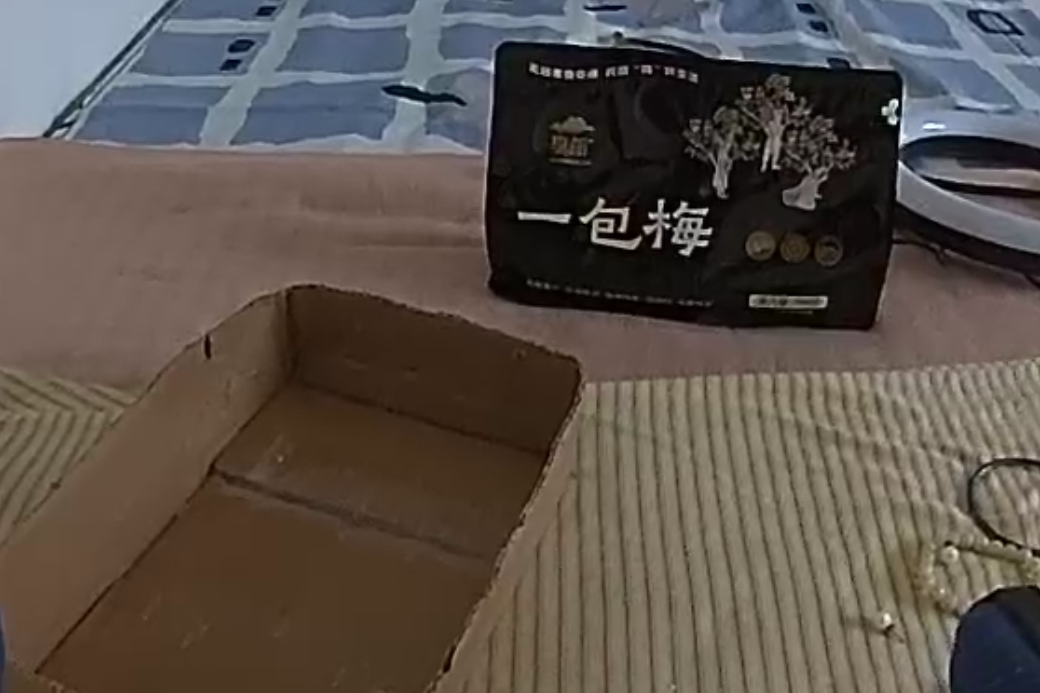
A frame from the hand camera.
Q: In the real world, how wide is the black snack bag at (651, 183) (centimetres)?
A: roughly 15.0 centimetres
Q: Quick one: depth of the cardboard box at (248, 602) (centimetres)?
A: roughly 46.9 centimetres
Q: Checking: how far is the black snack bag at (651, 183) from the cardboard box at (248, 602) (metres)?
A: roughly 0.328 metres
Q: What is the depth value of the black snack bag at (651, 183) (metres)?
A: roughly 0.650 metres
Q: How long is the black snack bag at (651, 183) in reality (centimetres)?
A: roughly 23.2 centimetres
